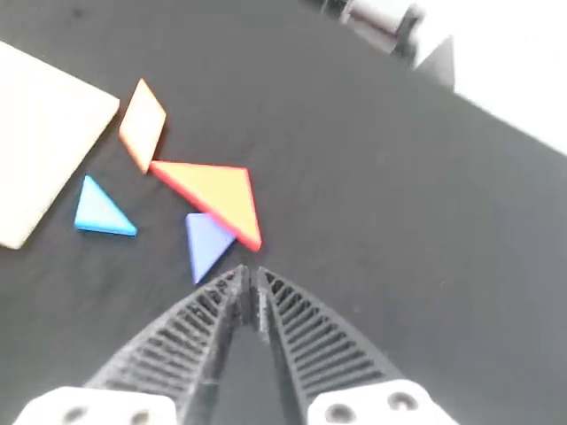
**Question:** What is the distance between the camera and the spot at pixel <309, 72>? Give it in cm. Number only.
**Answer:** 35.4

**Question:** How far does the purple triangle at pixel <205, 242> lie from the point of view of this shot? Give it in cm. Number only.
**Answer:** 25.9

**Question:** Range to the spot at pixel <129, 147>? Give it in cm. Number only.
**Answer:** 26.6

**Question:** Does the spot at pixel <172, 299> lie beyond 58cm of the camera?
**Answer:** nope

**Question:** How far does the spot at pixel <309, 72> sit from the purple triangle at pixel <205, 242>? Give it in cm. Number only.
**Answer:** 18.6

**Question:** does the spot at pixel <490, 158> exceed 70cm in distance from the camera
**Answer:** nope

**Question:** For this image, determine the depth of the spot at pixel <512, 221>. Give it in cm. Number only.
**Answer:** 39.1

